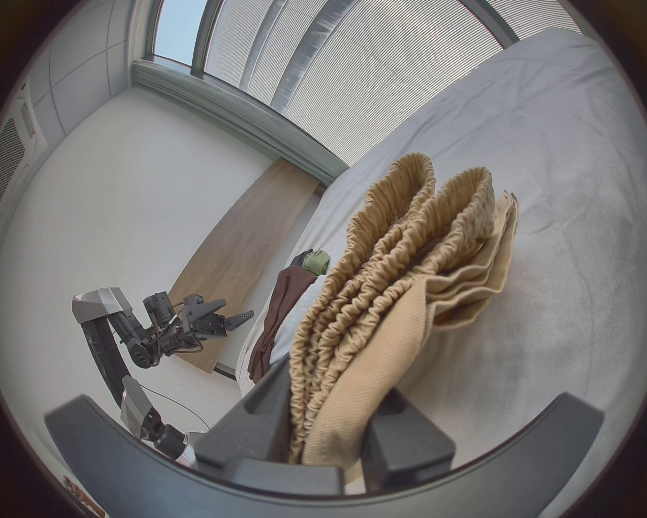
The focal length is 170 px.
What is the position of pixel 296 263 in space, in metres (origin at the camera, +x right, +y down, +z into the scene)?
(-0.096, 0.017, 0.629)

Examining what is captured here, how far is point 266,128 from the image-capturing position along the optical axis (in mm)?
1046

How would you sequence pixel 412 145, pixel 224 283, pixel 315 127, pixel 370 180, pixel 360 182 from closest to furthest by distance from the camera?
pixel 412 145, pixel 370 180, pixel 360 182, pixel 224 283, pixel 315 127

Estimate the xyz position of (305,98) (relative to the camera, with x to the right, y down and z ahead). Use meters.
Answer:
(-0.121, -1.084, 0.925)

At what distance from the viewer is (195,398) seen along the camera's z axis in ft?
2.178

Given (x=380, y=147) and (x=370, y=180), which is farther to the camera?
(x=380, y=147)

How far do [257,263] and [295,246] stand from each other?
249mm

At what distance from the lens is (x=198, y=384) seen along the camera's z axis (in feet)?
2.295

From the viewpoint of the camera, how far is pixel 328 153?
3.774ft

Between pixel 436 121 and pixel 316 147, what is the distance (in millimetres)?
893

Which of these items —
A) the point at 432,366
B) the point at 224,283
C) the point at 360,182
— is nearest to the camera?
the point at 432,366

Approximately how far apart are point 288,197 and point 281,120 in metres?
0.580

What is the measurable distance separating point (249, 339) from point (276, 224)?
0.709m

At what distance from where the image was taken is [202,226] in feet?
3.043

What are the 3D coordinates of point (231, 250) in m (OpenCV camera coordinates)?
(-0.524, -0.050, 0.932)

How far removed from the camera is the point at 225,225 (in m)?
0.953

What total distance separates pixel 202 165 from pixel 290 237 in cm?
84.5

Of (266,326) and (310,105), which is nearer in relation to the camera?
(266,326)

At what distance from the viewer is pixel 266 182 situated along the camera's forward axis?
1.158m

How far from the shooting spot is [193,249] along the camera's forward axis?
2.862 ft

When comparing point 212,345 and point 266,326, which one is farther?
point 212,345

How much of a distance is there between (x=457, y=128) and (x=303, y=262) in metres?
0.591

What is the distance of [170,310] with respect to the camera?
10.70 inches
